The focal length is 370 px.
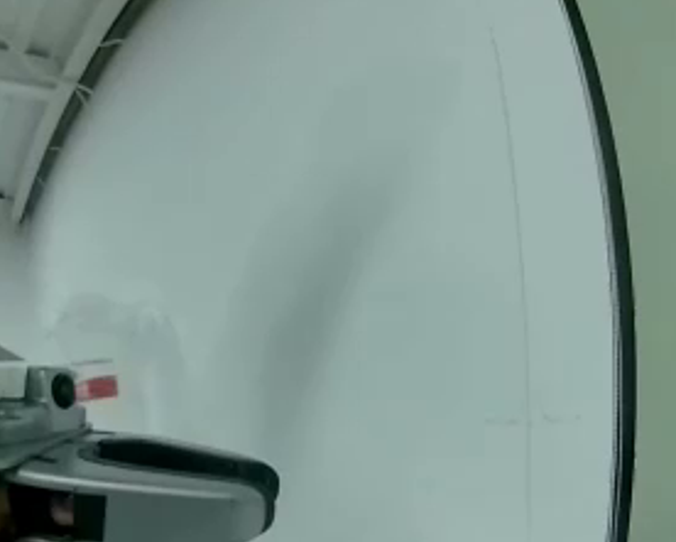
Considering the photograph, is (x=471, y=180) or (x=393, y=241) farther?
(x=393, y=241)

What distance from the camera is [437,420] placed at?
1.422 feet

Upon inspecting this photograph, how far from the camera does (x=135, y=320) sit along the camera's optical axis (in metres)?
1.01

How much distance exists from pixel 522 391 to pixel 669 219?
1.106 ft

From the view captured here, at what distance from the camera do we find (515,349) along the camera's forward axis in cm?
38.6

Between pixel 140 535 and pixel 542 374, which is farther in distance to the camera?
pixel 542 374

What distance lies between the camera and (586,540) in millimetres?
279

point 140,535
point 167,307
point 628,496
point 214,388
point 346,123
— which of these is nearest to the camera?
point 140,535

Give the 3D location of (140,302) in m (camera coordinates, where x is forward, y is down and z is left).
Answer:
(1.048, 0.064, 0.563)

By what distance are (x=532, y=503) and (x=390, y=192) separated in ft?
1.49

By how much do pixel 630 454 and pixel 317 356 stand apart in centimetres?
50.4

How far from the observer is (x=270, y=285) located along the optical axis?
26.94 inches

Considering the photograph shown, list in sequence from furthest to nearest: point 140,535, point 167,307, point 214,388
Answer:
point 167,307, point 214,388, point 140,535

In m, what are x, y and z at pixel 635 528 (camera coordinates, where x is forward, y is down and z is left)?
(0.328, 0.336, -0.423)

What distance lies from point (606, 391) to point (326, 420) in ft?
1.34

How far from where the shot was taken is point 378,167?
56.2cm

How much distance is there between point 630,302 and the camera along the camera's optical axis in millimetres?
422

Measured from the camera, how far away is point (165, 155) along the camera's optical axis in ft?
3.58

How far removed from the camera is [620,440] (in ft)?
1.18

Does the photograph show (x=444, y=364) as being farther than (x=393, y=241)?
No

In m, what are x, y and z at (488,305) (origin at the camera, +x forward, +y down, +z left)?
(0.418, 0.034, -0.176)

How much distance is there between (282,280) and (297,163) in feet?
0.68

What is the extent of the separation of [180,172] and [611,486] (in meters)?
1.11
